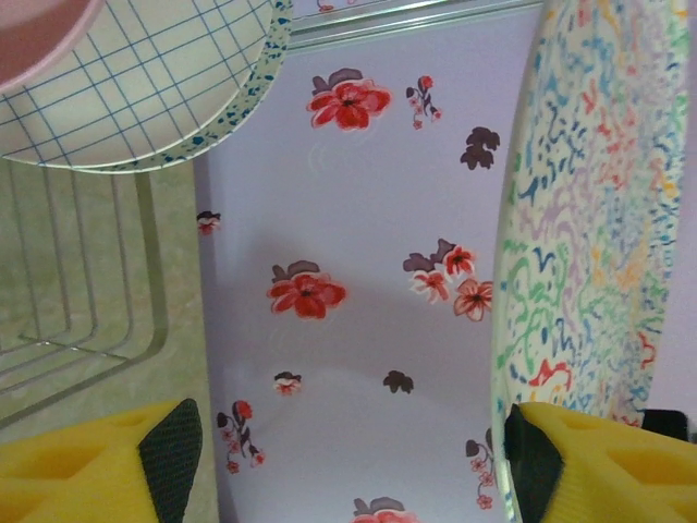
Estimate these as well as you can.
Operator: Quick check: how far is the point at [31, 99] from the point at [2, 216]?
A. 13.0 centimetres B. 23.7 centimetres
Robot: A. 13.0 centimetres
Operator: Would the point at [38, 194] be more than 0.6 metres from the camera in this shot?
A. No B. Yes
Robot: A. No
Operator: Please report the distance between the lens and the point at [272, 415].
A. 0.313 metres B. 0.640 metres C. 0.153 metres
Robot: B. 0.640 metres
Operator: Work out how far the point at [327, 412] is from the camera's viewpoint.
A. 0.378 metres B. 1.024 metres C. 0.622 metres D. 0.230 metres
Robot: C. 0.622 metres
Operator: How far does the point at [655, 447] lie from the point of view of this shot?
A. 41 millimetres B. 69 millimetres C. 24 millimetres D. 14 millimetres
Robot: B. 69 millimetres
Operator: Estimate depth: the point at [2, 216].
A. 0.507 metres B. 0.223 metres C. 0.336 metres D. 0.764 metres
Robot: C. 0.336 metres
